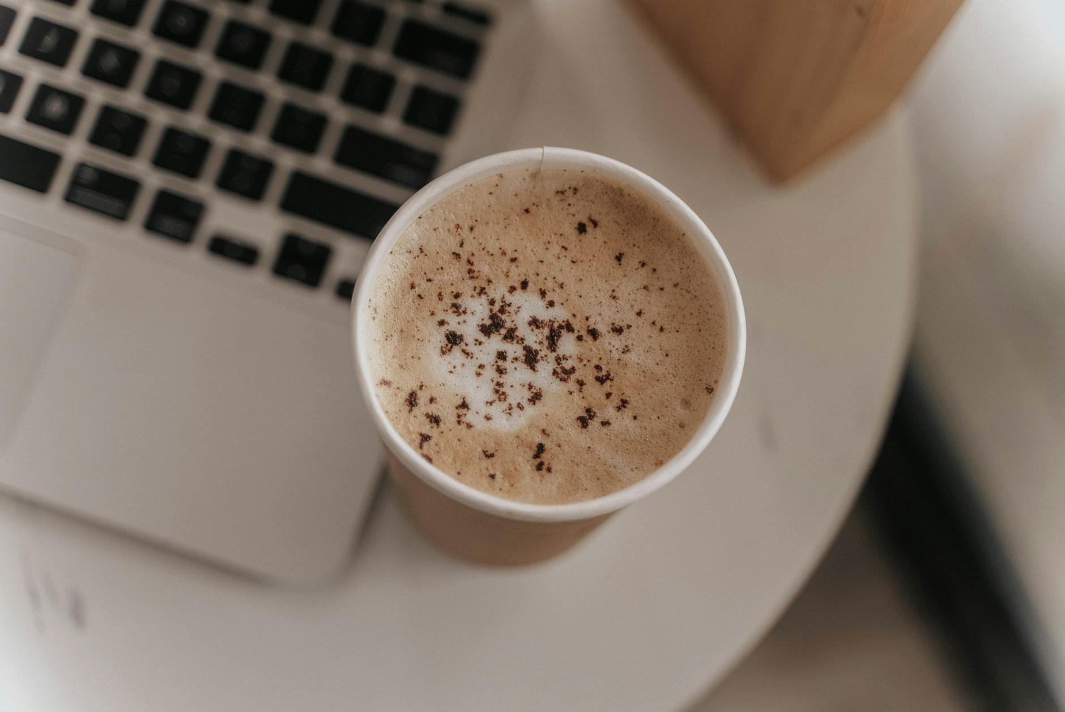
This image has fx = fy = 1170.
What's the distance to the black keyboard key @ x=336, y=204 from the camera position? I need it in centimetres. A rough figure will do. 33 cm
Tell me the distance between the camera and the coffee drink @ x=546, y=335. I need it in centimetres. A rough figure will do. 27 cm
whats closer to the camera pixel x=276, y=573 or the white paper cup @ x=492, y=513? the white paper cup @ x=492, y=513
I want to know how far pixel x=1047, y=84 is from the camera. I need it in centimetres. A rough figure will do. 37 cm
